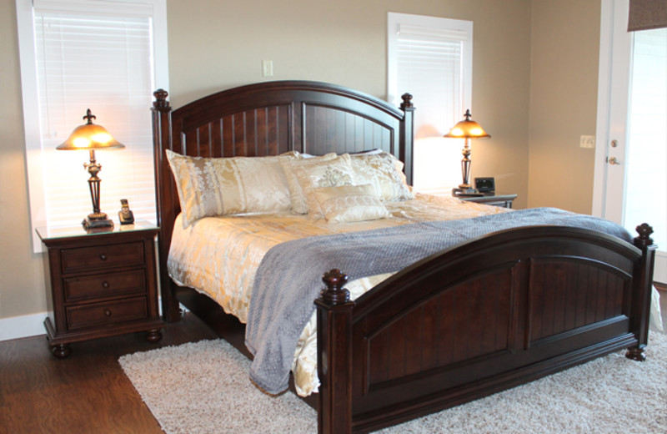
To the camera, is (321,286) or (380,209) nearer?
(321,286)

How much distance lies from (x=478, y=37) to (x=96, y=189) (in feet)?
10.5

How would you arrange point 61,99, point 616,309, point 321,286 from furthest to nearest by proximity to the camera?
point 61,99, point 616,309, point 321,286

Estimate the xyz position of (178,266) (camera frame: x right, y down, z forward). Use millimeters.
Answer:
(-896, 287, 3422)

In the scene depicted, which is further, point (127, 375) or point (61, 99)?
point (61, 99)

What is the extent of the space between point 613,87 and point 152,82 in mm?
3343

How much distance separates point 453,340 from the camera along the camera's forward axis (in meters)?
2.29

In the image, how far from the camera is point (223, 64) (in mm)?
3814

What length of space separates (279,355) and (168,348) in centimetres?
130

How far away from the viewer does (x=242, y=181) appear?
341 cm

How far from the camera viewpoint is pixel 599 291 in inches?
108

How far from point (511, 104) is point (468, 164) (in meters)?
0.80

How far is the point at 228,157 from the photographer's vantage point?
12.3 feet

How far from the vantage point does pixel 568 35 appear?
4.77 m

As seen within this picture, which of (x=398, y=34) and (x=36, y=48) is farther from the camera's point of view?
(x=398, y=34)

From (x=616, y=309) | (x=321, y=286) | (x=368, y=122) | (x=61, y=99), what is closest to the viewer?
(x=321, y=286)

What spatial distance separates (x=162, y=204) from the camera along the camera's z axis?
3582 mm

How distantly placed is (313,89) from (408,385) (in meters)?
2.36

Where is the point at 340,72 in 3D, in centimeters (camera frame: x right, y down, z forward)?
(5, -104, 423)

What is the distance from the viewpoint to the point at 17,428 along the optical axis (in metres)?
2.37

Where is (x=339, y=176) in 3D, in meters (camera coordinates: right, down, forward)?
(0.04, -0.23, 3.42)

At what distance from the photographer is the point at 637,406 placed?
2.46 m

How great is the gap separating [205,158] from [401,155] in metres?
1.53
